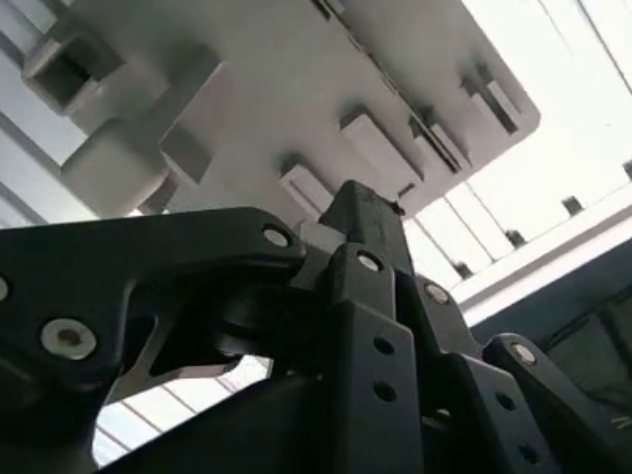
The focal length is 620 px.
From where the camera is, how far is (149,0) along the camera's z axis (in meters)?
0.328

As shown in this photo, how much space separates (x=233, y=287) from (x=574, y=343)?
1447 millimetres

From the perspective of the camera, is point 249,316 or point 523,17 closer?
point 249,316

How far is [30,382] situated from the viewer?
0.069m

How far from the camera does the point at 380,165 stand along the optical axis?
0.358m

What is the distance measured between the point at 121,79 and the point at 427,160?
0.590ft

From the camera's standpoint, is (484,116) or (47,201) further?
(47,201)

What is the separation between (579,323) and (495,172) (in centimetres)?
112.9

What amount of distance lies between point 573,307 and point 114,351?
1.443 metres

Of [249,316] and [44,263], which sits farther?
[249,316]

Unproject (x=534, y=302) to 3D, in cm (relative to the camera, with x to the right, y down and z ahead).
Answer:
(48.8, 14.7, 137.9)

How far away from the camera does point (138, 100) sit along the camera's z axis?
1.165 feet

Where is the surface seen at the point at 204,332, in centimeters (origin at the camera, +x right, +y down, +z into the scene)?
(-2.0, 1.7, 11.0)

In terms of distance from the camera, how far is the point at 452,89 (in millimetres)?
342

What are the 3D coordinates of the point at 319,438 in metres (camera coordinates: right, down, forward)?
(0.000, 0.025, 0.076)

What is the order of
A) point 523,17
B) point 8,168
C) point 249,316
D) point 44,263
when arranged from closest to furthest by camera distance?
point 44,263 → point 249,316 → point 523,17 → point 8,168

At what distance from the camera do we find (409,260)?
143mm

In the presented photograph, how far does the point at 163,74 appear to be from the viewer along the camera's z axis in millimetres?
347

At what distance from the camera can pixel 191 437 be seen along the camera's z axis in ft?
0.241

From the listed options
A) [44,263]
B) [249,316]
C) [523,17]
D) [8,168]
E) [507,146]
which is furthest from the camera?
[8,168]

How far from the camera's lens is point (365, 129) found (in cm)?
34.5

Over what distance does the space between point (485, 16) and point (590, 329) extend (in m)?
1.222

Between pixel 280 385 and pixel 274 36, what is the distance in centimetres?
27.7
